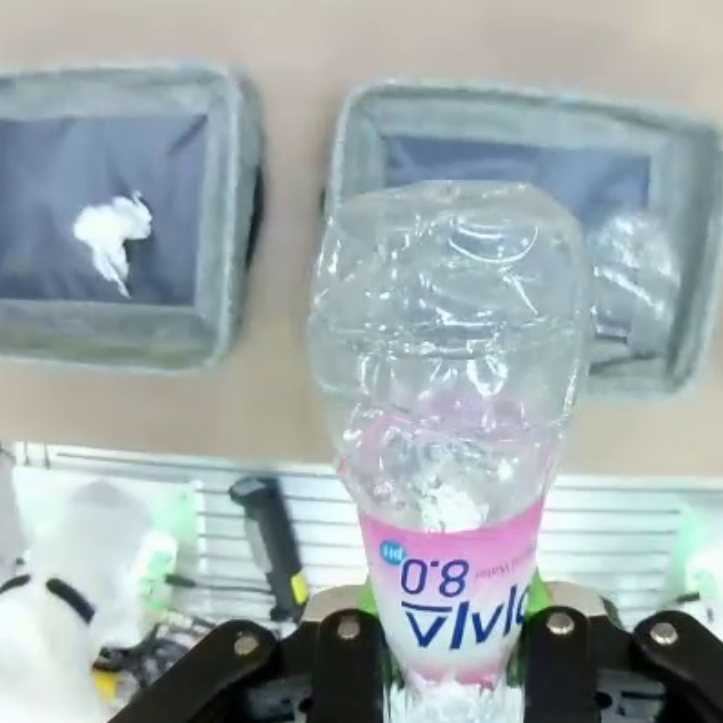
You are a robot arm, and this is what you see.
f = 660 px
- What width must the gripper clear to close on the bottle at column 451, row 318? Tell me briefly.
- Close to 1.4 in.
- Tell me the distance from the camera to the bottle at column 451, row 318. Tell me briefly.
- Approximately 3.5 in.
